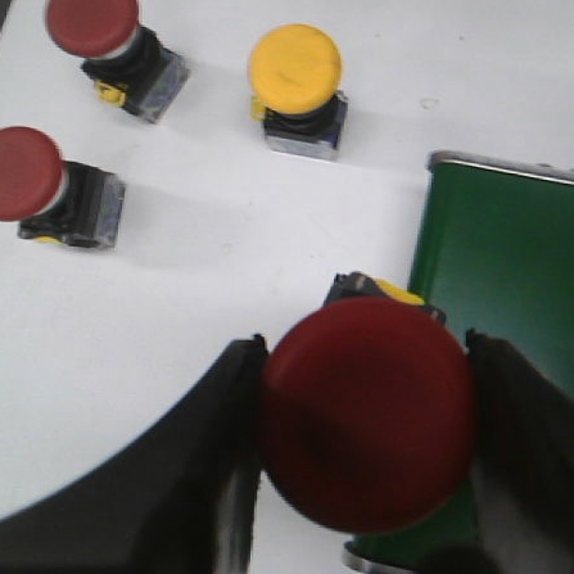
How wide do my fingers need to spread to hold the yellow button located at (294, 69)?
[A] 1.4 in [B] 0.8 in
A
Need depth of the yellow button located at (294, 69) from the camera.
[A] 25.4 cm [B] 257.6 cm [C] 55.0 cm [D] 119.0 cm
A
